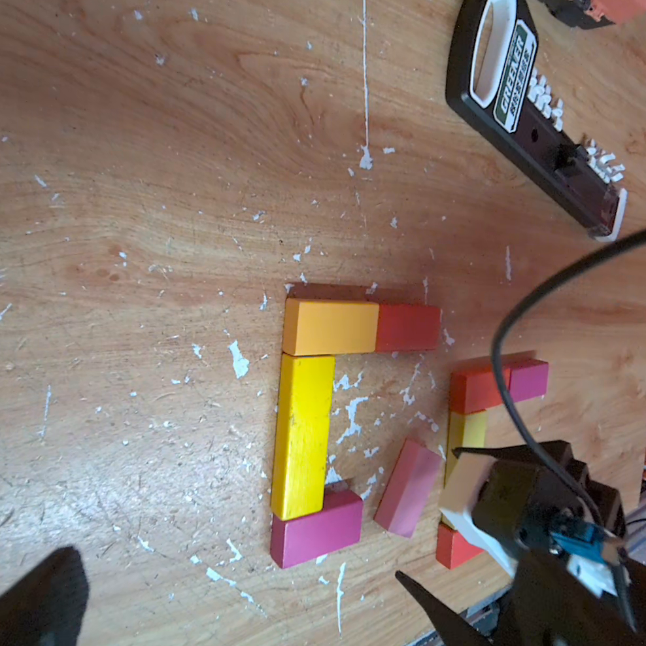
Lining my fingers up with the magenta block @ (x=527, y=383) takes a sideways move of twenty centimetres right.
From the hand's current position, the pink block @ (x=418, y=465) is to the right.
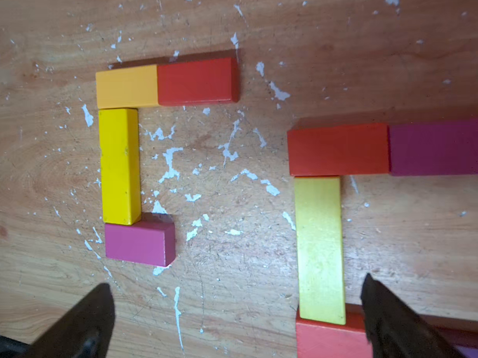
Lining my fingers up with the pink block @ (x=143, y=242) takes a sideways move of eight centimetres left.
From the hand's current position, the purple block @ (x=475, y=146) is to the right.
